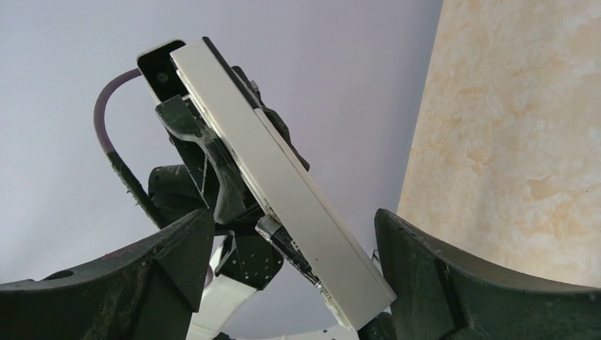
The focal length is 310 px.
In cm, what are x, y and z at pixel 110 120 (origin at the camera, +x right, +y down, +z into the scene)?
(-40.2, -10.8, 64.1)

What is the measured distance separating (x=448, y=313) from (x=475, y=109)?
51.0 centimetres

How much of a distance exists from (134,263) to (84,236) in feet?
2.454

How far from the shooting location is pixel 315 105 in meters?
0.696

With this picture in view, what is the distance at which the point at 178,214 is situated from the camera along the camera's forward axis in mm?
292

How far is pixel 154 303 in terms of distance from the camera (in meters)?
0.086

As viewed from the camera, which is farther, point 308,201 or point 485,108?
point 485,108

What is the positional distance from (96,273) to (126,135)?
0.672 m

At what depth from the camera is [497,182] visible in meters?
0.432

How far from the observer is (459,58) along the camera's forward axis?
55.8cm

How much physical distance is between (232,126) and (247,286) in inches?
9.72

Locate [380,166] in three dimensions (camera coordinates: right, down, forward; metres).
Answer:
(0.193, -0.014, 0.740)

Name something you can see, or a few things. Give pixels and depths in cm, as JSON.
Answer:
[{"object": "dark battery", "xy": [287, 243], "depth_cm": 13.5}]

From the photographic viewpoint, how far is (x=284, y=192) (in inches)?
5.03

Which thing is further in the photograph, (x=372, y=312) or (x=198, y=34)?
(x=198, y=34)

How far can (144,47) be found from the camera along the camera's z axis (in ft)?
2.064

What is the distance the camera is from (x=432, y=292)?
8.4cm

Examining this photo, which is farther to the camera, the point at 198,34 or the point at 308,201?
the point at 198,34
